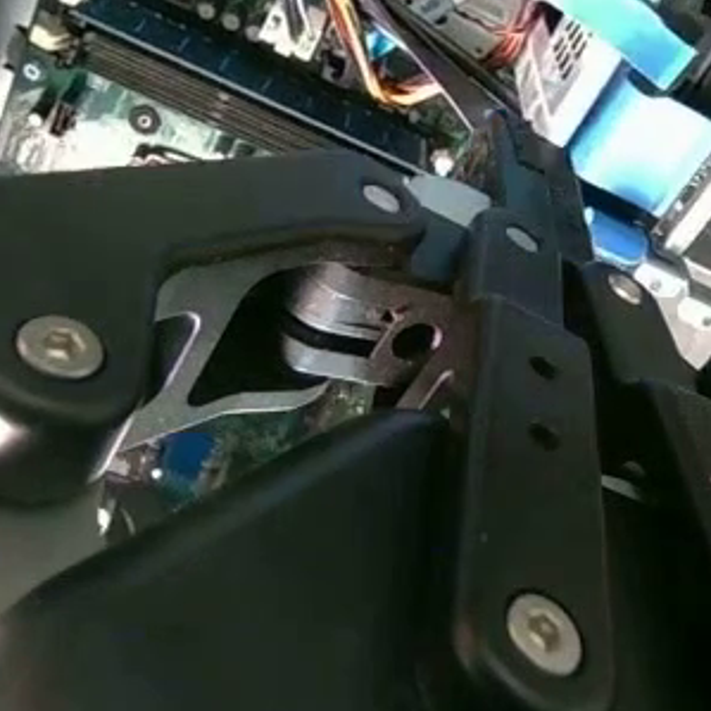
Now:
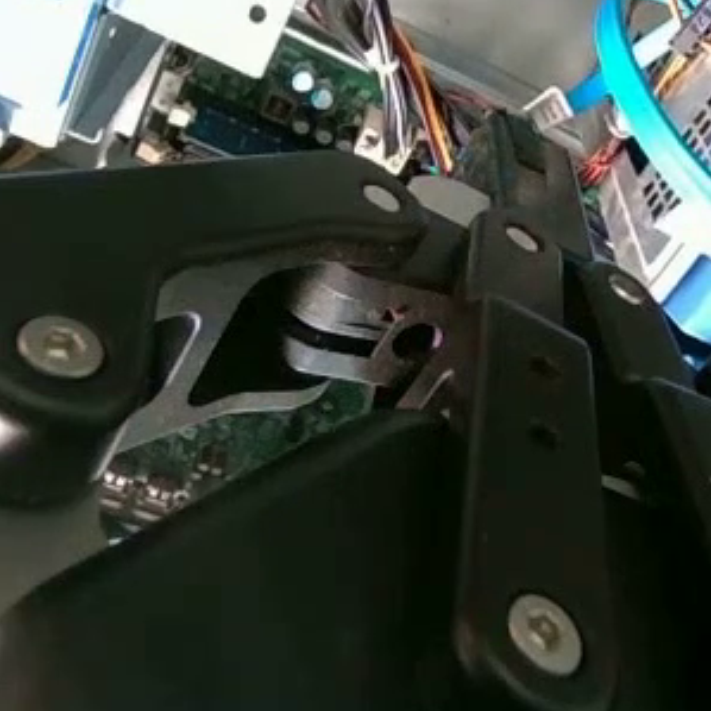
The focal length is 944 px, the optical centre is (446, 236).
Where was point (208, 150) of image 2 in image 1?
[108, 34]
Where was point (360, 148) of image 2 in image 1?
[265, 31]
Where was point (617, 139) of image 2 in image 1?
[531, 1]
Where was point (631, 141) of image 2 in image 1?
[545, 5]
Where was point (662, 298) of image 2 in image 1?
[561, 145]
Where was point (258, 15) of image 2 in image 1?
out of view
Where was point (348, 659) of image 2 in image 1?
on the gripper
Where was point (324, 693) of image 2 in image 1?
on the gripper
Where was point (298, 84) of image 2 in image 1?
out of view
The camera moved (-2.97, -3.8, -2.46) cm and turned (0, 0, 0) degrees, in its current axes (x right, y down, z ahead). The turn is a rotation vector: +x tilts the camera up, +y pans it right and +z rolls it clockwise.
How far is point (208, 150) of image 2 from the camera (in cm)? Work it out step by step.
Same point in image 1: (108, 34)
Lens distortion: small
Without the rotation = (108, 34) rotated by (0, 0, 0) degrees = (108, 34)
Disparity in y = 34 - 150 = -116 px
Pixels from centre = 34 - 236 = -202 px
Depth = (focal length * move down - pixels from centre * move ahead) / disparity = (944 * (-3.8) - (-202) * (-2.46)) / (-116) = (-3587.2 - 496.92) / (-116) = -4084.12 / (-116) = 35.2 cm
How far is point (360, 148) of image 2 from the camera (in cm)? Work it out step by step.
Same point in image 1: (265, 31)
Lens distortion: small
Without the rotation = (265, 31) rotated by (0, 0, 0) degrees = (265, 31)
Disparity in y = 31 - 148 = -117 px
Pixels from centre = 31 - 236 = -205 px
Depth = (focal length * move down - pixels from centre * move ahead) / disparity = (944 * (-3.8) - (-205) * (-2.46)) / (-117) = (-3587.2 - 504.3) / (-117) = -4091.5 / (-117) = 35.0 cm
